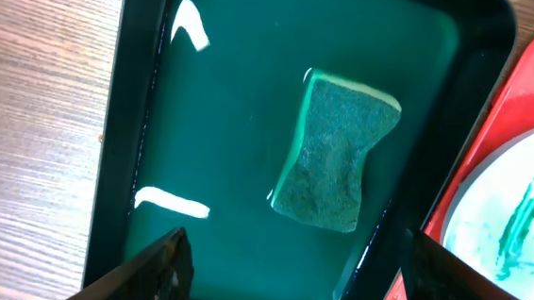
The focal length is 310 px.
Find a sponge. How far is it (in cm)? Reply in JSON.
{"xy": [334, 148], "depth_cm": 17.7}
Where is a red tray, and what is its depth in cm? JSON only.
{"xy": [527, 97], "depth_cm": 19.8}
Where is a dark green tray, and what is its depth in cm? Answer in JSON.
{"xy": [231, 77], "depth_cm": 19.1}
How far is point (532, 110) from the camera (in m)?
0.200
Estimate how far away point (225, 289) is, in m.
0.238
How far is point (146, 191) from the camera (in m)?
0.212
